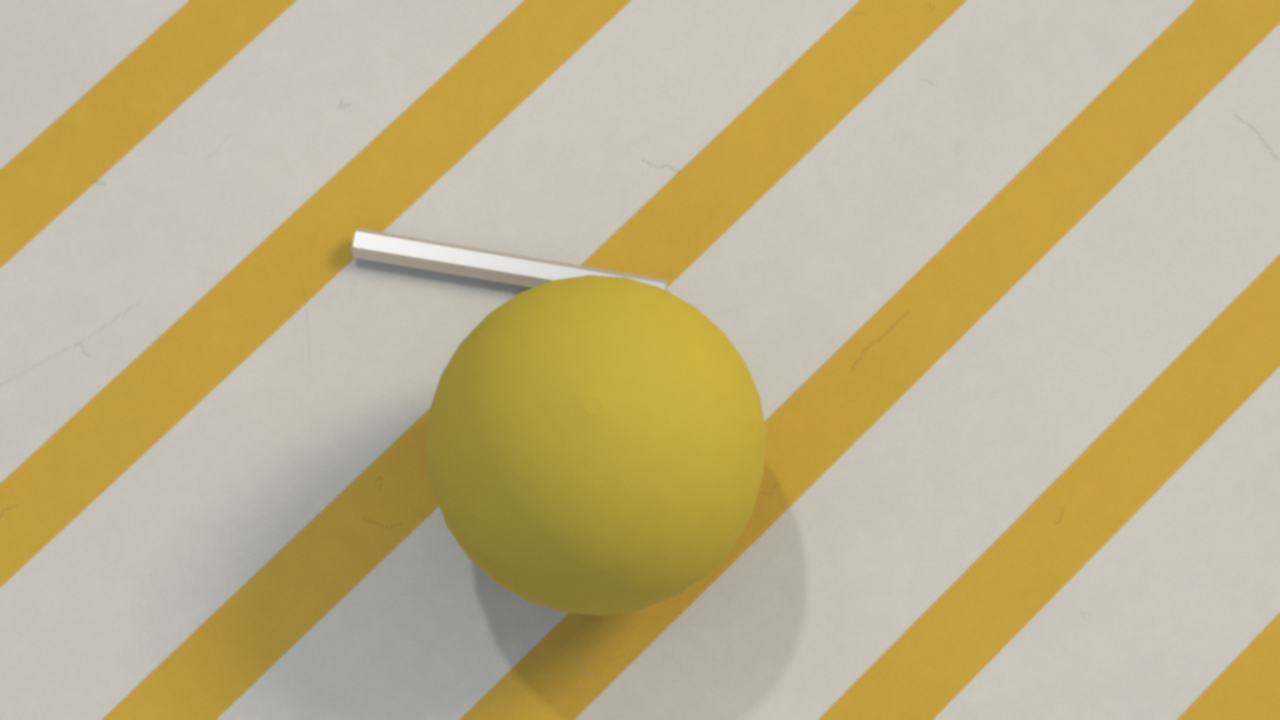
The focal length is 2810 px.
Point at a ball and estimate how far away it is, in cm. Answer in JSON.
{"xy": [596, 445], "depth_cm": 36.2}
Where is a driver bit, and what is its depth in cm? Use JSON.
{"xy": [472, 261], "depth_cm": 41.2}
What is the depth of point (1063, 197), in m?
0.418
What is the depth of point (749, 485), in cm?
37.6
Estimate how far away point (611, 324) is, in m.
0.368
